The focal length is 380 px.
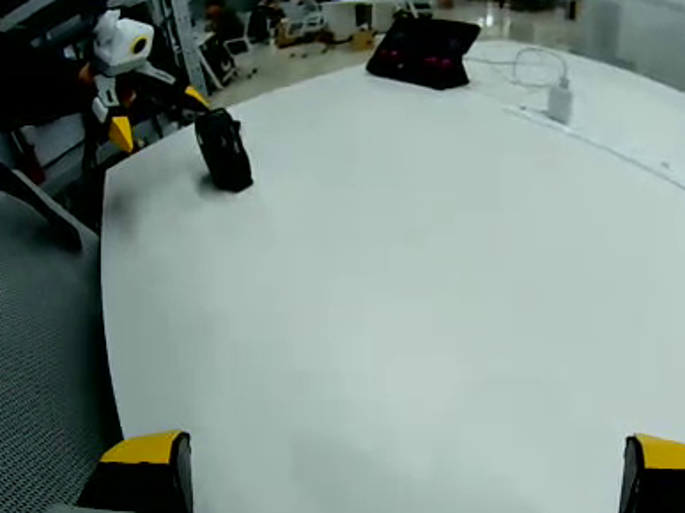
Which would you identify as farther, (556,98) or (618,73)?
(618,73)

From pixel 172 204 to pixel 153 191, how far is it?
76mm

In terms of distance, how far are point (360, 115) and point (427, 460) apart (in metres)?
0.46

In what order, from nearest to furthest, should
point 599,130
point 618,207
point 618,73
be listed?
point 618,207 < point 599,130 < point 618,73

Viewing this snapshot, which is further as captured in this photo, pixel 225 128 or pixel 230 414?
pixel 225 128

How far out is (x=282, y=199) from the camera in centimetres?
38.0

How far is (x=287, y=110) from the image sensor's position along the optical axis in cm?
57.8

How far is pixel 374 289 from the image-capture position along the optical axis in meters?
0.27

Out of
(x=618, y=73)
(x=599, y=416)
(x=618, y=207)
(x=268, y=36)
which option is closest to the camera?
(x=599, y=416)

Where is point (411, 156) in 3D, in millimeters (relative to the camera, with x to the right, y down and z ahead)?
(75, -111, 402)

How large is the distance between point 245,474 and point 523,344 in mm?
187

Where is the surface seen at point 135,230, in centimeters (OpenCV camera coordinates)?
(-25.0, -2.9, 40.1)

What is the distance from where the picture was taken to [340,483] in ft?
0.57

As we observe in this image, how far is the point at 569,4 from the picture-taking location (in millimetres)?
3722

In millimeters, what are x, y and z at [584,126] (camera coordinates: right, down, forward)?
(325, -182, 413)

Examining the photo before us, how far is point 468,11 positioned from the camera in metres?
4.27

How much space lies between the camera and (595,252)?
0.25 meters

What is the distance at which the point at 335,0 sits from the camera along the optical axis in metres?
3.92

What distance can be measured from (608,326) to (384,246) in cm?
18.1

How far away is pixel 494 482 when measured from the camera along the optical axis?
0.511ft

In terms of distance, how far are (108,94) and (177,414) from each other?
360 millimetres

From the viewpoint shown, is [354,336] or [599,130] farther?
[599,130]

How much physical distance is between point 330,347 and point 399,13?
5.02 metres
